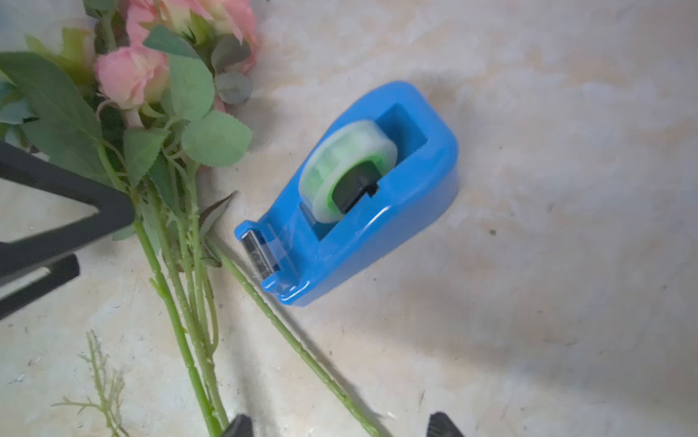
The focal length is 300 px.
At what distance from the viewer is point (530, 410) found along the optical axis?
14.4 cm

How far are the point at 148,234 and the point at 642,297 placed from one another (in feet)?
0.912

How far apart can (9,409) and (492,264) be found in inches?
14.62

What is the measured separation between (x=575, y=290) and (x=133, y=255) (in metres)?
0.279

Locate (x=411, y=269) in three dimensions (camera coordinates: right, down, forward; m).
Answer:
(0.034, 0.027, 0.169)

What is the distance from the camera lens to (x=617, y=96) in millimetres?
158

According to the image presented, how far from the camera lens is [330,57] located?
20.4 cm

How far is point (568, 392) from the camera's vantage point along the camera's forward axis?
0.463 ft

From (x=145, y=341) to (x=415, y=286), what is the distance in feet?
0.623

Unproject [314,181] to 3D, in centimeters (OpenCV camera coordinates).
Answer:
(-1.6, -1.5, 13.4)

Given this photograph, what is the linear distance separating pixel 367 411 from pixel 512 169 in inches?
5.71

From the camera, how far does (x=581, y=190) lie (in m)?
0.155

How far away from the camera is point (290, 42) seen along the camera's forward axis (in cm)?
21.4

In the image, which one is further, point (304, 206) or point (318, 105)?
point (318, 105)

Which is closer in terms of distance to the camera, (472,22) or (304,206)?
(304,206)

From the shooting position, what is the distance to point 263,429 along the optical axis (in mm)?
174

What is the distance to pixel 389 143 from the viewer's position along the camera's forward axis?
13.3 centimetres

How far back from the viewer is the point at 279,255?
0.149 meters

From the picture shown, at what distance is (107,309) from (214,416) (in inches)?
4.79

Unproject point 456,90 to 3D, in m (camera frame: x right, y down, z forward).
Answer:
(0.061, -0.068, 0.179)

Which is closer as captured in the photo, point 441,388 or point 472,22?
point 441,388
